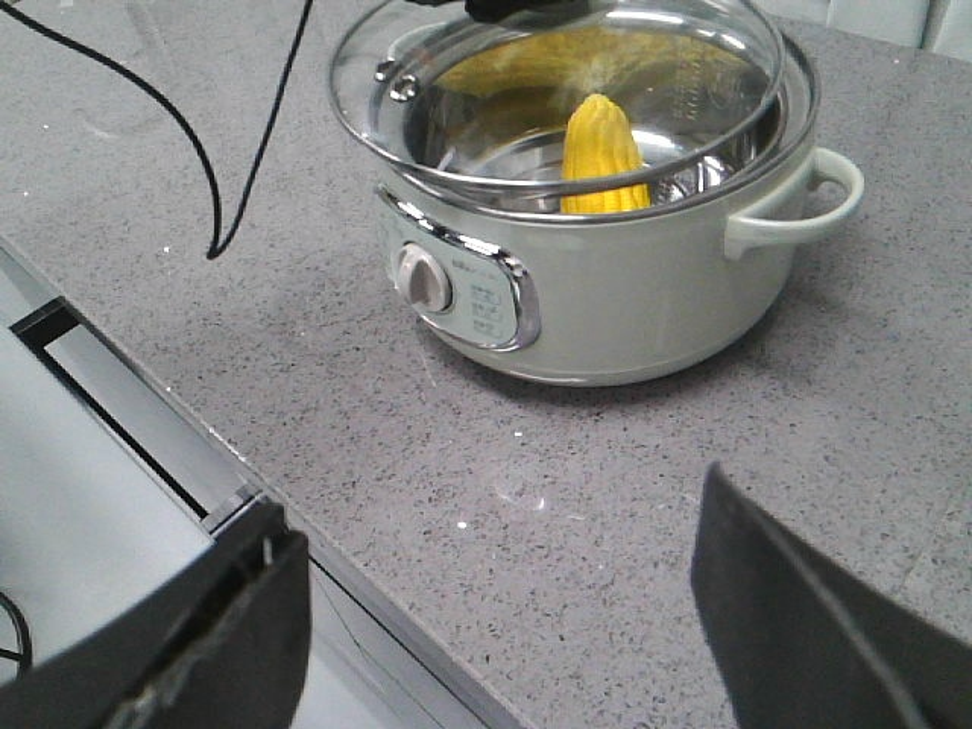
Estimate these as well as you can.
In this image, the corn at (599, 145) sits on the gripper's right.
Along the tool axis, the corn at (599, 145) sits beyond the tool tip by 36 cm.
